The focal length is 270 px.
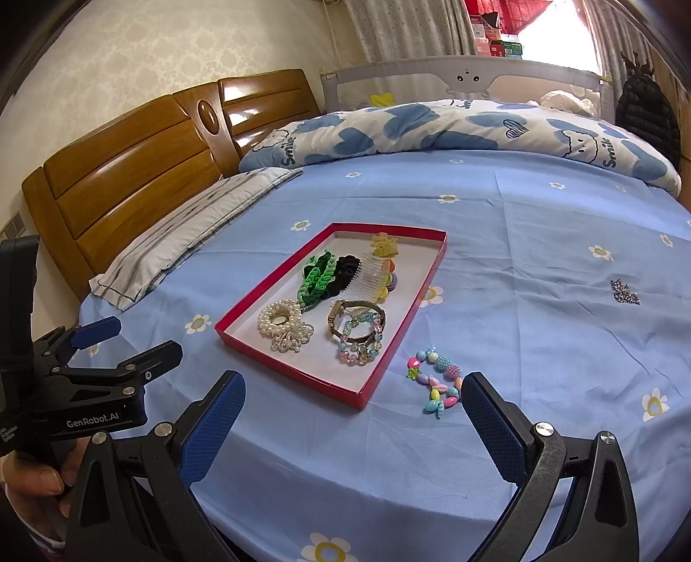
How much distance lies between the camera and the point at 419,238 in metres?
0.40

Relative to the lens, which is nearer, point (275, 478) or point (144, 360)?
point (144, 360)

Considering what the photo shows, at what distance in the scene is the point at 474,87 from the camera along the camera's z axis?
105.0cm

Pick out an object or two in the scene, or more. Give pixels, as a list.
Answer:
- colourful bead bracelet (434, 381)

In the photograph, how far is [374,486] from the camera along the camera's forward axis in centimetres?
15.8

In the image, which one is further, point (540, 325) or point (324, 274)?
point (324, 274)

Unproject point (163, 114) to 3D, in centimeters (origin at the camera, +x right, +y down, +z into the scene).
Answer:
(-77.9, -75.5, 69.5)

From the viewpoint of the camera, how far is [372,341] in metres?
0.27

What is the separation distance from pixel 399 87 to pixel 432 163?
1.04 m

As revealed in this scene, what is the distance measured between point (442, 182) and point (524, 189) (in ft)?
0.68

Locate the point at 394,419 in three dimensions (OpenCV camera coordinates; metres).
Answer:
(0.036, 0.102, 0.204)

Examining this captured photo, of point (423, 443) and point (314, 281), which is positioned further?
point (314, 281)

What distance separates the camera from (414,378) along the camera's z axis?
0.757 feet

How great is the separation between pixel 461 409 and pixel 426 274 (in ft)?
0.65

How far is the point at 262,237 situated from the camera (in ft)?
1.81

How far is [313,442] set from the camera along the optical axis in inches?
7.77

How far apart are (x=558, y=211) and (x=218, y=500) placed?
2.269ft

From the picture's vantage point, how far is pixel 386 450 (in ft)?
0.60
